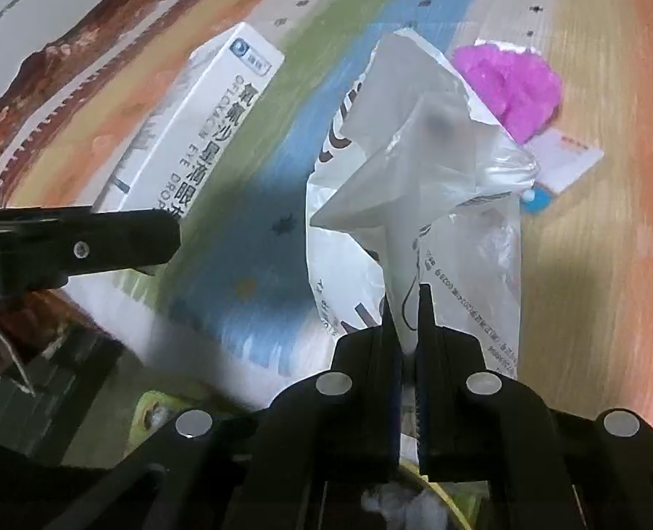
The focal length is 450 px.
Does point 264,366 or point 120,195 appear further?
point 264,366

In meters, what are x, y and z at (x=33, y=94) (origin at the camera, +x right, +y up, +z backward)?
(-0.577, 0.286, -0.673)

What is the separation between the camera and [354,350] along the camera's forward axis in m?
0.095

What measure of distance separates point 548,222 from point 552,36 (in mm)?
249

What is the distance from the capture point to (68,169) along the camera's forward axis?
508mm

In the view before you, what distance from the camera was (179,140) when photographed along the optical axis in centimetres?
14.5

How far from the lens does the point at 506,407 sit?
2.83 inches

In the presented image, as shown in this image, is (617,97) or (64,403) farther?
(64,403)

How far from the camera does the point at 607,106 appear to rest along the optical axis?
31.5 cm

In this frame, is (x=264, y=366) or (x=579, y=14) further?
(x=579, y=14)

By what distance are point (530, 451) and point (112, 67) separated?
2.605 ft

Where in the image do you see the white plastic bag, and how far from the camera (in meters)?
(422, 182), 0.115 meters

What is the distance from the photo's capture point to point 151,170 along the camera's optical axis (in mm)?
143

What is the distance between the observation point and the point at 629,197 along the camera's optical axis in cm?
26.9

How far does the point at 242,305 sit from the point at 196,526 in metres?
0.272

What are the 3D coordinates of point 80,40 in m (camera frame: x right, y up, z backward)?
(-0.562, 0.448, -0.777)

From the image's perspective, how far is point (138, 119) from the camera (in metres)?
0.515

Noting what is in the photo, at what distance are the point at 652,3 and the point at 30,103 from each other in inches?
39.63
